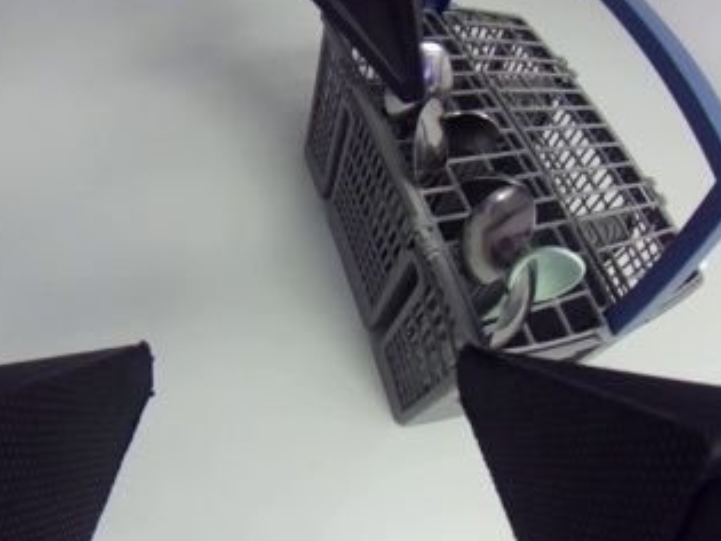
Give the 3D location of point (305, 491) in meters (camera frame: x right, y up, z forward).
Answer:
(-0.027, -0.118, 0.259)

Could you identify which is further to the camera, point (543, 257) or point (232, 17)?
point (232, 17)

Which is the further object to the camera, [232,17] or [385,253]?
[232,17]

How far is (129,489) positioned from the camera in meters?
0.237

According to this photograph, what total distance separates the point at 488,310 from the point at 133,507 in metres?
0.201

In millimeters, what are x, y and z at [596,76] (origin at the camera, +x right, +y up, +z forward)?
(275, 213, 524)

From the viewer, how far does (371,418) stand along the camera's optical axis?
0.287 metres

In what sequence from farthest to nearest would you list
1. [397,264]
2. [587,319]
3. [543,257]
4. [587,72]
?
1. [587,72]
2. [397,264]
3. [587,319]
4. [543,257]

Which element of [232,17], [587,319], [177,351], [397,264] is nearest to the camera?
[587,319]

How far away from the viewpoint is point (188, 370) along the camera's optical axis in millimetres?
277

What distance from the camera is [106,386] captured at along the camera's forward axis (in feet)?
0.268

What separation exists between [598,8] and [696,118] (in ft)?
2.091

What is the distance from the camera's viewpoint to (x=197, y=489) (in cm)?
24.6

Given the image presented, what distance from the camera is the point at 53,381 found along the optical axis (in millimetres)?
65

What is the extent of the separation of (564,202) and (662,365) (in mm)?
205

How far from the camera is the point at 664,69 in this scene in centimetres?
15.0

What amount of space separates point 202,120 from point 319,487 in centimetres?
27.2

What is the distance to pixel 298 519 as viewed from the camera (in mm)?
251

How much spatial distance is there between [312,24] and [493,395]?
0.453 metres

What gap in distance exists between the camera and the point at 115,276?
294 millimetres

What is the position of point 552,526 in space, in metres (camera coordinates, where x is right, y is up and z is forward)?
(0.030, -0.039, 0.069)

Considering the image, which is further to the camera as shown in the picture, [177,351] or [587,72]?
[587,72]
